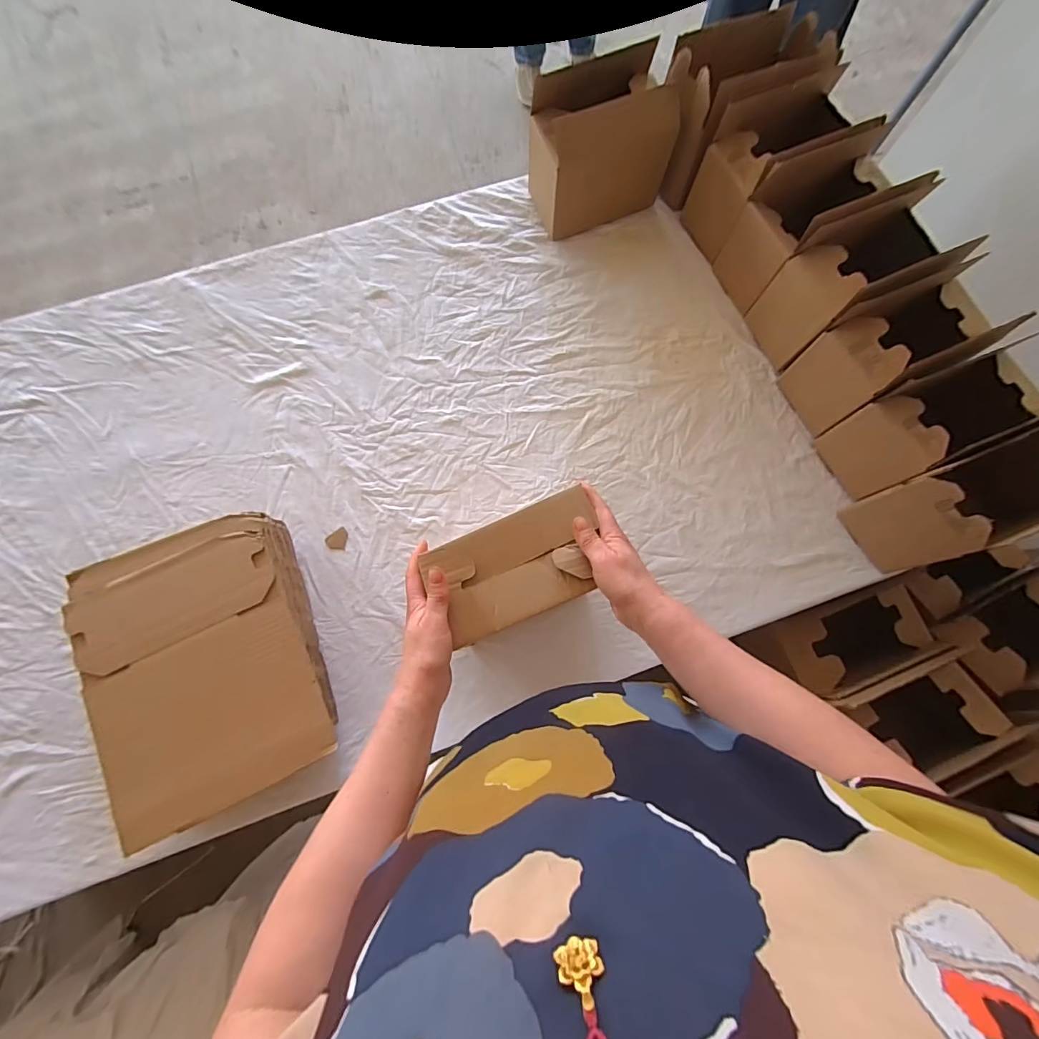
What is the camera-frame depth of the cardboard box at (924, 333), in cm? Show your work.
Opposite edges: (804, 425), (1034, 310)
Actual size across the view ~ 36.1 cm
Apparent size = sqrt((1034 - 804)**2 + (425 - 310)**2) = 257 px
Focal length ~ 470 px
Depth = focal length * actual size / apparent size = 470 * 36.1 / 257 = 66.0 cm
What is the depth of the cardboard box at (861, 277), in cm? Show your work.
Opposite edges: (772, 364), (983, 236)
Actual size across the view ~ 35.5 cm
Apparent size = sqrt((983 - 772)**2 + (364 - 236)**2) = 247 px
Depth = focal length * actual size / apparent size = 470 * 35.5 / 247 = 67.6 cm
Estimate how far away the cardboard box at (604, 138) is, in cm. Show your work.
Opposite edges: (657, 38), (553, 239)
Actual size across the view ~ 35.3 cm
Apparent size = sqrt((657 - 553)**2 + (239 - 38)**2) = 226 px
Depth = focal length * actual size / apparent size = 470 * 35.3 / 226 = 73.4 cm
